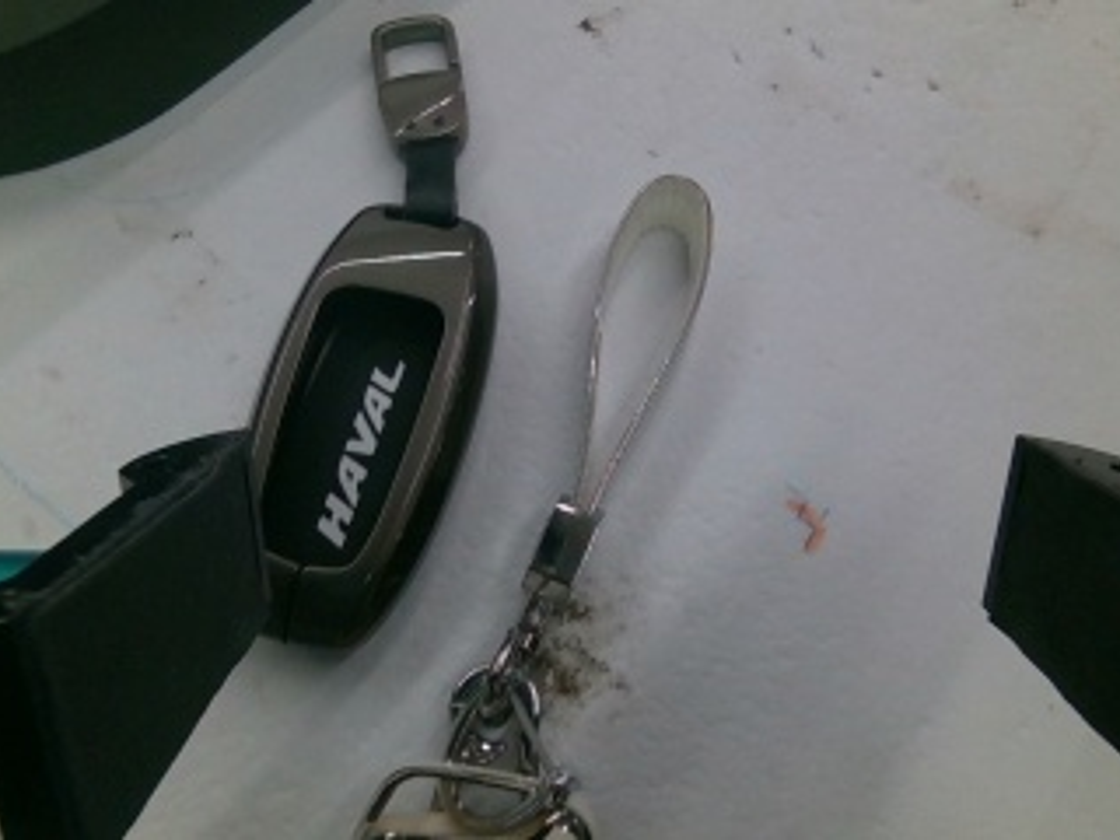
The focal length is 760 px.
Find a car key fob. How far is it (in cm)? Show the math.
Position in the image: (365, 407)
Opposite edges: (295, 307), (485, 368)
Size in the image = √((485 − 295)² + (368 − 307)²) = 200 px
Physical size ≈ 3.8 cm
Distance = focal length × physical size / size in the image = 760 × 3.8 / 200 = 14.4 cm
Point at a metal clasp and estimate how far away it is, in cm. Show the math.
Position in the image: (421, 99)
Opposite edges: (380, 89), (460, 78)
Size in the image = √((460 − 380)² + (89 − 78)²) = 81 px
Physical size ≈ 1.9 cm
Distance = focal length × physical size / size in the image = 760 × 1.9 / 81 = 17.8 cm
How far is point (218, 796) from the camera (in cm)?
13.3
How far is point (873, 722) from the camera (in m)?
0.137
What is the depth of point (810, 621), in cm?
14.3
